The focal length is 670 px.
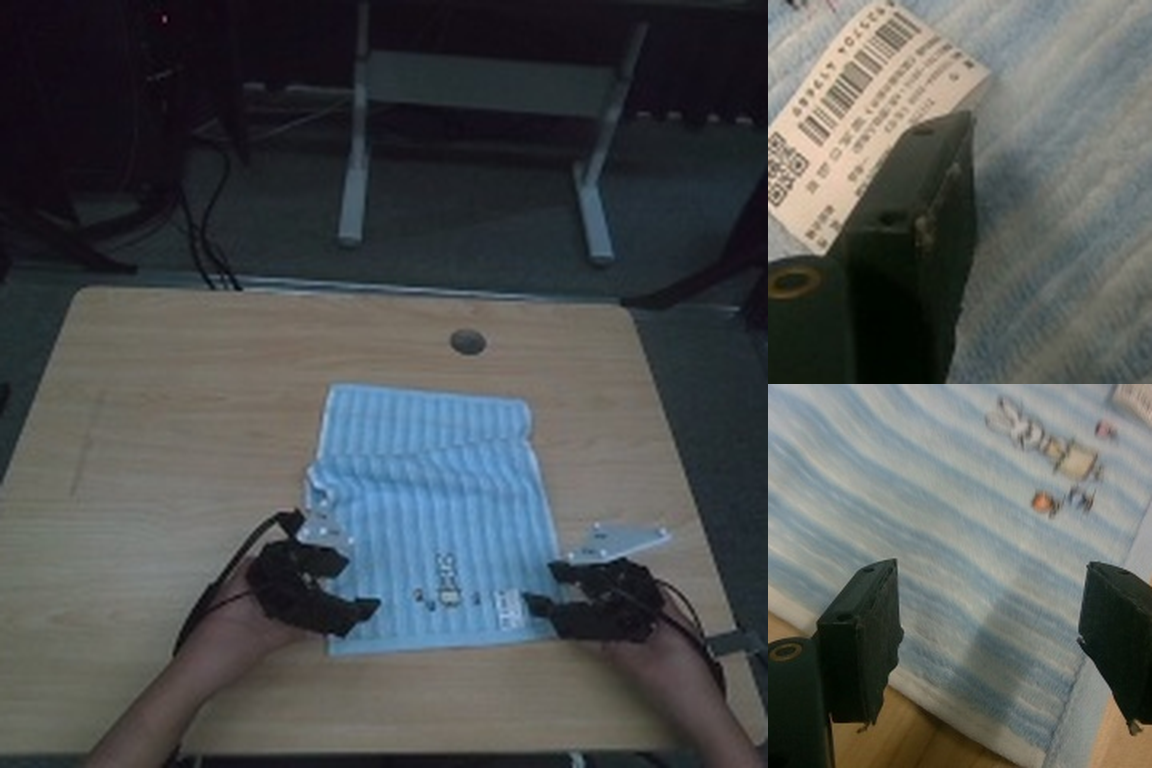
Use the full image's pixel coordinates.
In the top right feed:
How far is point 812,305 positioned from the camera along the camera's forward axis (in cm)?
6.7

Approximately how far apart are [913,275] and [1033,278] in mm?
31

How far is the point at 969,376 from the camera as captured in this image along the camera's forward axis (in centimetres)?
9.2

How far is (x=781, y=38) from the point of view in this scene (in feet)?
0.43

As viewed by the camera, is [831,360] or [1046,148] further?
[1046,148]

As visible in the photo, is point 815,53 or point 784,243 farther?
point 815,53

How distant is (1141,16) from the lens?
0.12m

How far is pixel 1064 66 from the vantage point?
0.395ft

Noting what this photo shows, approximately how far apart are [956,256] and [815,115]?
3.8 cm

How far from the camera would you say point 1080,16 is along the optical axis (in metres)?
0.12

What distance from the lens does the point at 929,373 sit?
0.07 metres

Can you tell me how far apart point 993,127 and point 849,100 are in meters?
0.02

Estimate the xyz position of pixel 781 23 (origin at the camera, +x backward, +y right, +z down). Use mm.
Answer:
(-132, -34, -33)

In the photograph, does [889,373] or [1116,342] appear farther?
[1116,342]

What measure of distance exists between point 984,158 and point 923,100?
1.3cm

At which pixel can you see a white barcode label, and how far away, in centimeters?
(861,130), 10.3 centimeters

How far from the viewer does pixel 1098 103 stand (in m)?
0.11

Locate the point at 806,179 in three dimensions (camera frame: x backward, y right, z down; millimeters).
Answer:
(-104, -22, -2)
